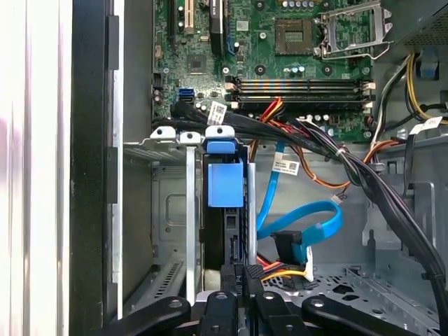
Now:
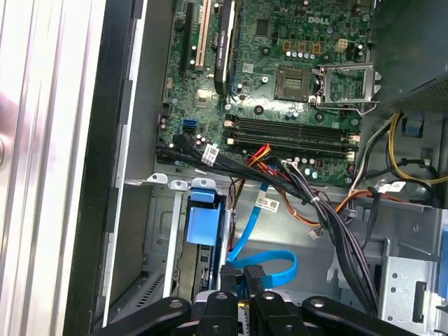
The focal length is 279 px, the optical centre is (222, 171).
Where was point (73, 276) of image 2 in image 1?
[74, 263]
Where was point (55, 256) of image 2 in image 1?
[52, 262]
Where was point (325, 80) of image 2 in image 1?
[329, 28]
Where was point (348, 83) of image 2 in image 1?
[353, 30]
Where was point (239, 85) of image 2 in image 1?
[236, 44]
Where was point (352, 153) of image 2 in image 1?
[370, 102]
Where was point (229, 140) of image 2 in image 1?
[233, 103]
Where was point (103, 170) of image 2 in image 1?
[95, 126]
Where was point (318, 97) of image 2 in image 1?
[323, 48]
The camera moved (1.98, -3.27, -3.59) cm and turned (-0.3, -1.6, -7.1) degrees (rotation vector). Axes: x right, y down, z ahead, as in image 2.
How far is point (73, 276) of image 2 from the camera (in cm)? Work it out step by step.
Match in image 1: (74, 263)
Lens distortion: small
Without the rotation = (74, 263) rotated by (0.3, 1.6, 7.1) degrees = (74, 242)
Disparity in y = 242 − 276 = -34 px
Pixels from centre = 242 − 171 = 71 px
Depth = (focal length × move down − pixels from centre × move ahead) ÷ disparity = (279 × (-3.27) − 71 × (-3.59)) ÷ (-34) = (-912.33 − (-254.89)) ÷ (-34) = -657.44 ÷ (-34) = 19.3 cm
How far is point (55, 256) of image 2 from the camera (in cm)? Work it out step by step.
Match in image 1: (52, 262)
Lens distortion: small
Without the rotation = (52, 262) rotated by (0.3, 1.6, 7.1) degrees = (53, 238)
Disparity in y = 238 − 256 = -18 px
Pixels from centre = 238 − 171 = 67 px
Depth = (focal length × move down − pixels from centre × move ahead) ÷ disparity = (279 × (-3.27) − 67 × (-3.59)) ÷ (-18) = (-912.33 − (-240.53)) ÷ (-18) = -671.8 ÷ (-18) = 37.3 cm
